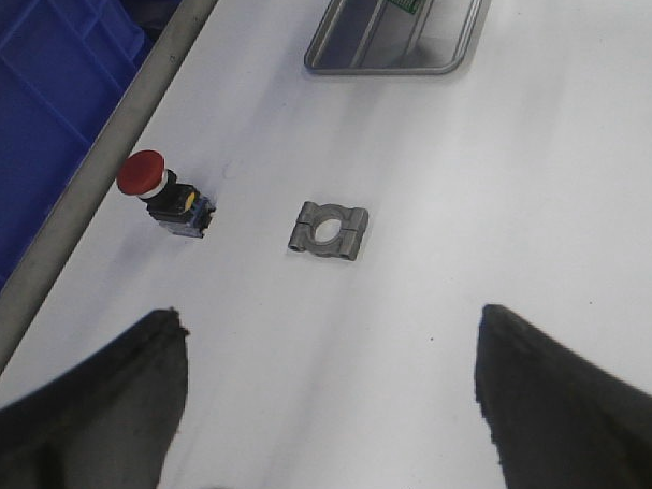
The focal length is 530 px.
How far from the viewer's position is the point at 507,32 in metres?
0.416

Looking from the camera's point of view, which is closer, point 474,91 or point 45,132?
point 474,91

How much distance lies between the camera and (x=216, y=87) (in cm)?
51.6

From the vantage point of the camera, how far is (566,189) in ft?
1.105

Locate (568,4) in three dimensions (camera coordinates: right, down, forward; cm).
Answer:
(18.9, -18.7, 40.7)

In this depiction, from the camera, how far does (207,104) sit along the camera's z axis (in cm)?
50.8

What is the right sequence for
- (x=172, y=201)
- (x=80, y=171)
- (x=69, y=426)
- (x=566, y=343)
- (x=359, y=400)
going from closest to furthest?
(x=69, y=426) < (x=566, y=343) < (x=359, y=400) < (x=172, y=201) < (x=80, y=171)

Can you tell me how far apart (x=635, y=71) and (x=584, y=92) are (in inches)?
1.35

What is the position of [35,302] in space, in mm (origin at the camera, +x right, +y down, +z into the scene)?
(-249, 49, 457)

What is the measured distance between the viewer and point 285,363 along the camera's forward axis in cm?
35.2

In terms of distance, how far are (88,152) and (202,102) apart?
0.115m

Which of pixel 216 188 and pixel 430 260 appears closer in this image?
pixel 430 260

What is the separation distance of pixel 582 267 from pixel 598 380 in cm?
25.5

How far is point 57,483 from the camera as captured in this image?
0.070 m

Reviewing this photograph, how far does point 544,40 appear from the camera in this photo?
1.311ft

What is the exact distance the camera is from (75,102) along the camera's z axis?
18.28 inches

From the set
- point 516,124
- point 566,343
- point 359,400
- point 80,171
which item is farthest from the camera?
point 80,171

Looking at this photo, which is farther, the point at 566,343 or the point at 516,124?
the point at 516,124

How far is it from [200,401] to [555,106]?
0.318 meters

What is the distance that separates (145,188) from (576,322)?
0.289 m

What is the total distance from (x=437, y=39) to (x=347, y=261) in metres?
0.210

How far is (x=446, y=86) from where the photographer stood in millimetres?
413

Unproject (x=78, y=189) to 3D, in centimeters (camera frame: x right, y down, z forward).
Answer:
(-22.3, -5.0, 47.5)
